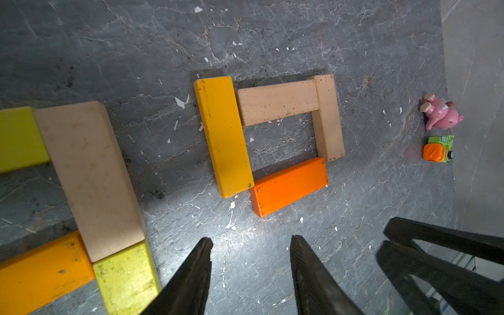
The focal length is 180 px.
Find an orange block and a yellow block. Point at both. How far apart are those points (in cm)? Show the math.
Orange block: at (286, 186), depth ≈ 17.0 cm
Yellow block: at (214, 90), depth ≈ 13.8 cm
Offset across the image ≈ 9.9 cm
Depth offset = 17.0 − 13.8 = 3.2 cm
Distance = √(offset across the image² + depth offset²) = √(9.9² + 3.2²) = 10.4 cm
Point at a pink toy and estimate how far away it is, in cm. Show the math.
Location: (443, 116)
Opposite edges: (436, 97), (446, 128)
Size in the image = √((446 − 436)² + (128 − 97)²) = 33 px
True size ≈ 5.5 cm
Depth = focal length × true size ÷ size in the image = 180 × 5.5 ÷ 33 = 30.0 cm
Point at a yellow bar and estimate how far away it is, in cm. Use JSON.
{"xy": [126, 272], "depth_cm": 11.5}
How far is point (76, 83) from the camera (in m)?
0.114
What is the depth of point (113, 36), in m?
0.123
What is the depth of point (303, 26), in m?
0.196
